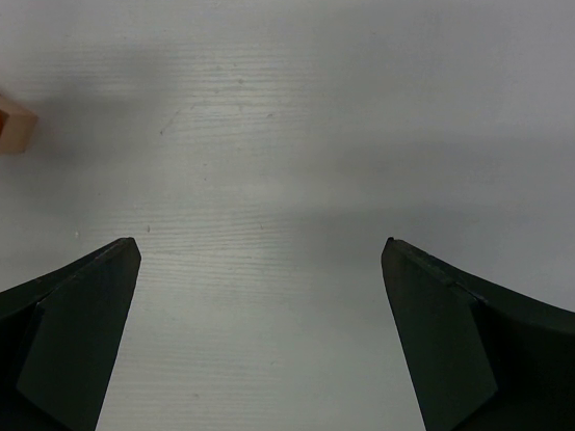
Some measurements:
- Should the camera swing right or left to bring the tan block at (19, 119) toward the centre of the view?
- left
- To put the tan block at (19, 119) at the image centre by sliding the object itself, should it move right or left?
- right
